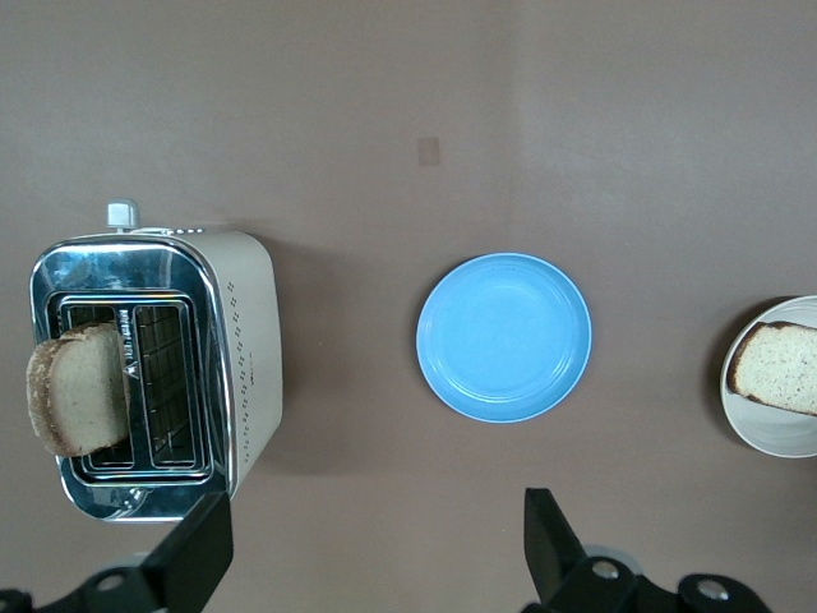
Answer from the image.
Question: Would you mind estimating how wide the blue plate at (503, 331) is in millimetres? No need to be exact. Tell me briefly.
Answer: It's about 199mm across.

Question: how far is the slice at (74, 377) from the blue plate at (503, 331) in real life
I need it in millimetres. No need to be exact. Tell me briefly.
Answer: Somewhere around 417mm.

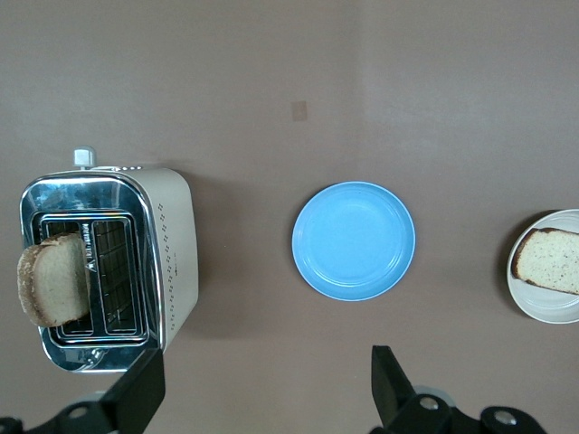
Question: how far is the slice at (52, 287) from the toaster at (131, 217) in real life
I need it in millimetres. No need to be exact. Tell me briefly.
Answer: Somewhere around 113mm.

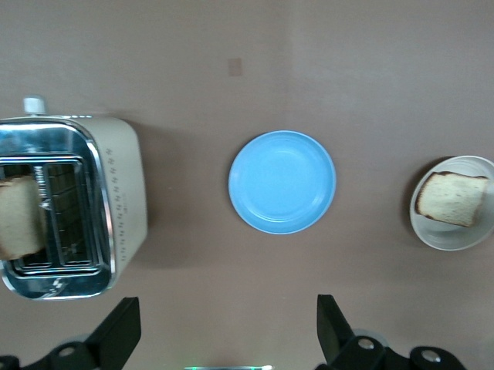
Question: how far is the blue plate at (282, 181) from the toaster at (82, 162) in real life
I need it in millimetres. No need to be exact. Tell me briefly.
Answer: Somewhere around 339mm.

